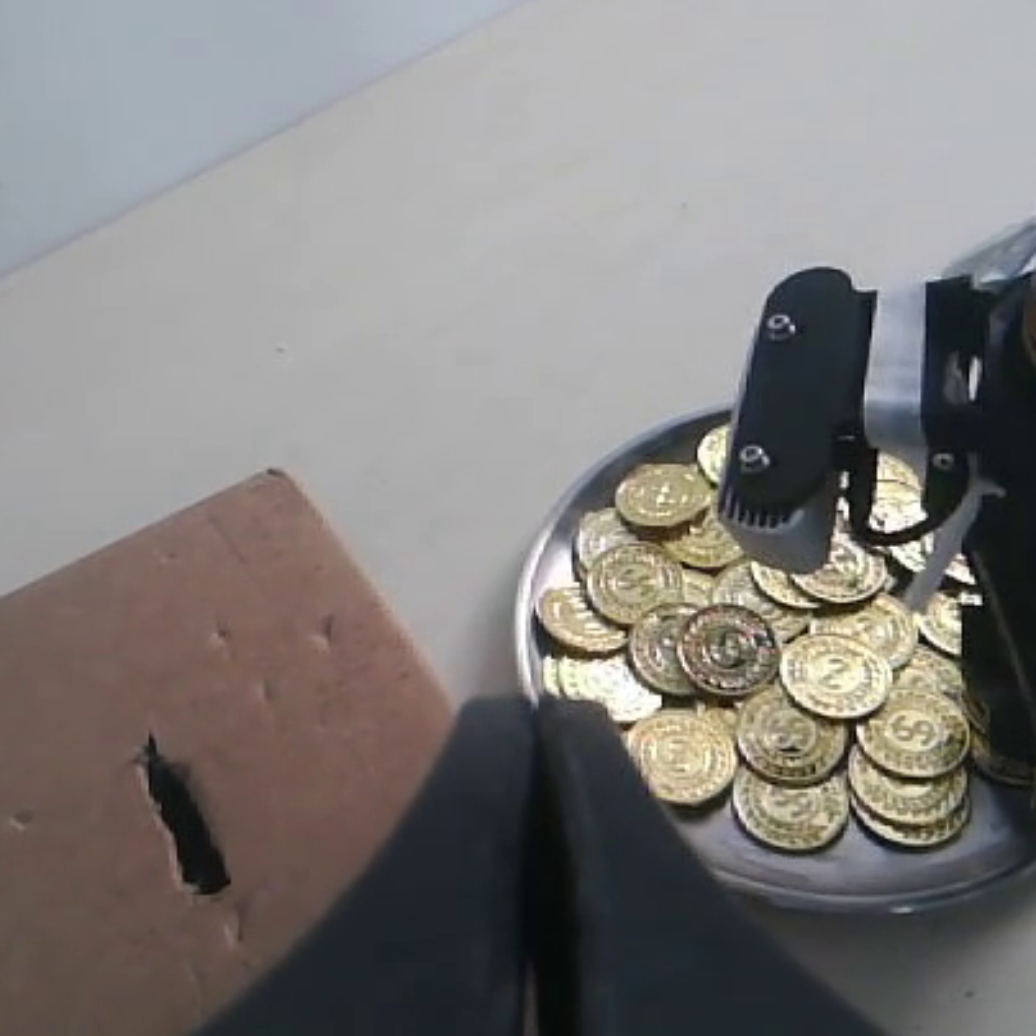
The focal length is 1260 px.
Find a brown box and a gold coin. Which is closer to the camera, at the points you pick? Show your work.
Brown box: pixel (44, 947), depth ≈ 26.6 cm
Gold coin: pixel (837, 678), depth ≈ 41.0 cm
Comparison: 26.6 < 41.0
Closer: brown box
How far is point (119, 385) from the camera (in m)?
0.565
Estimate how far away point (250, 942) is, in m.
0.261
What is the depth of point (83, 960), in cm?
26.3
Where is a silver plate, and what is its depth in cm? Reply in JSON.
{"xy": [860, 875], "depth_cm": 36.5}
